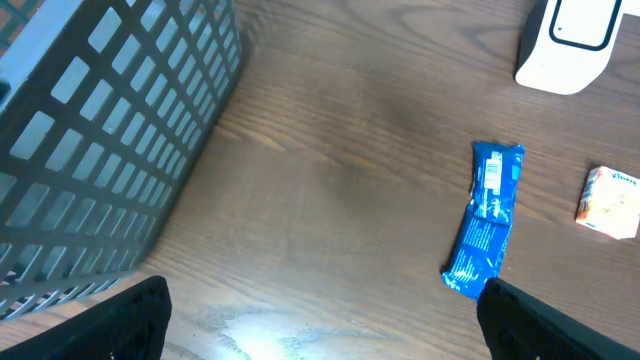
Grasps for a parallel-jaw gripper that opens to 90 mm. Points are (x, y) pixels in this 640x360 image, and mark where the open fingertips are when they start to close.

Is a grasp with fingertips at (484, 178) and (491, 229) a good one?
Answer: No

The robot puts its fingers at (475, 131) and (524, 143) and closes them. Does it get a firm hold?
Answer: No

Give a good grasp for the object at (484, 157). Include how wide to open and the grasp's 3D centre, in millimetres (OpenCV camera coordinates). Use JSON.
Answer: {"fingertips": [[457, 202], [515, 229]], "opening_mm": 76, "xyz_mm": [200, 44, 395]}

